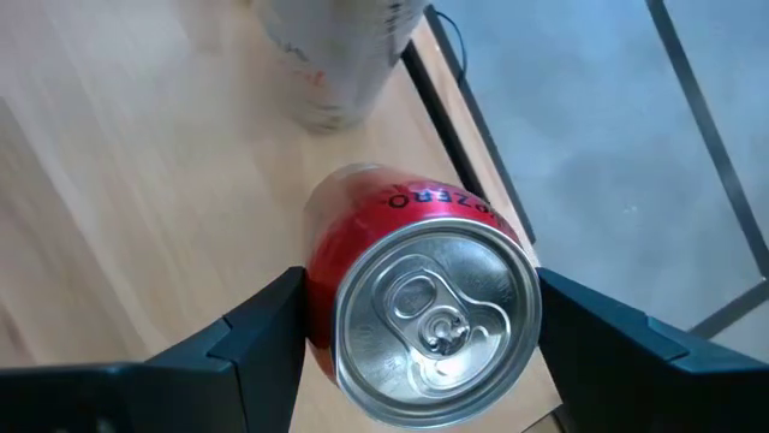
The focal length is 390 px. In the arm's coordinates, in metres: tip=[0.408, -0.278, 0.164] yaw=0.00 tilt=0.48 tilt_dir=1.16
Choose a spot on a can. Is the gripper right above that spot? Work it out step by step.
Can: pixel (409, 306)
Where the gripper would land: (429, 285)
Offset right in the picture: about -0.009 m
Offset up in the picture: about -0.004 m
Picture right, in the arm's axes = (cos(yaw), sin(yaw)) = (cos(0.00), sin(0.00)) = (1.000, 0.000)
Picture up, in the arm's axes = (-sin(yaw), cos(yaw)) = (0.000, 1.000)
Move = offset right * picture right + offset up * picture up = -0.009 * (1.000, 0.000) + (-0.004) * (0.000, 1.000) = (-0.009, -0.004) m
New position = tip + move = (0.408, -0.278) + (-0.009, -0.004) = (0.399, -0.282) m
Length of the move = sqrt((-0.009)^2 + (-0.004)^2) = 0.010 m
Lined up (within 0.02 m)? 0.010 < 0.02, so yes
